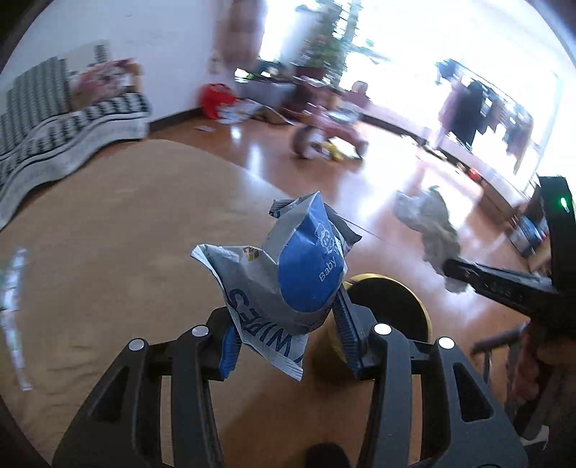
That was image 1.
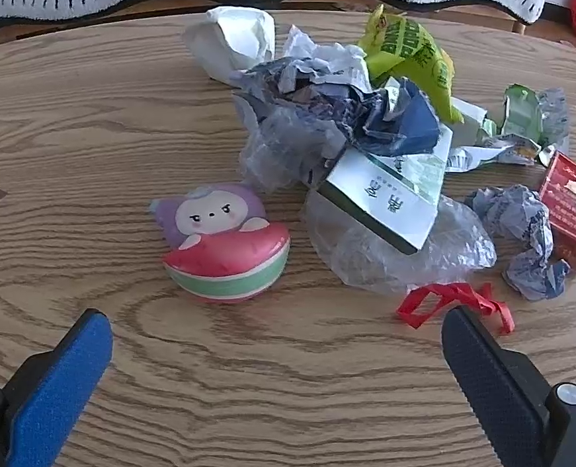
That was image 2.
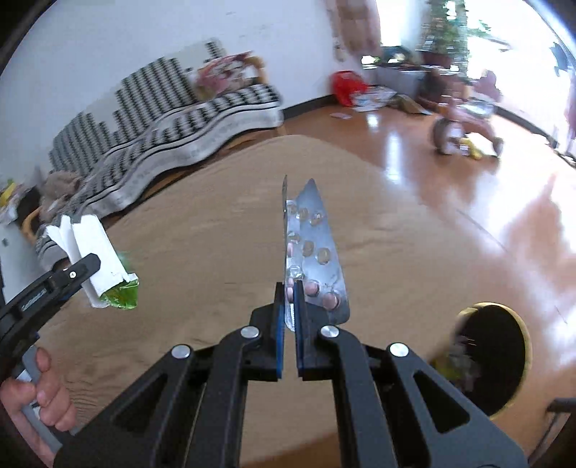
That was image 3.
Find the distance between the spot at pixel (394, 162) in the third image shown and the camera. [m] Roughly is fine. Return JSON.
{"estimate_m": 1.1}
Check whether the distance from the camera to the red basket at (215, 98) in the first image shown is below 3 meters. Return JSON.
{"estimate": true}
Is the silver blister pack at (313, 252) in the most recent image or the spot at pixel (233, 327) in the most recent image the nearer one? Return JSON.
{"estimate": "silver blister pack at (313, 252) in the most recent image"}
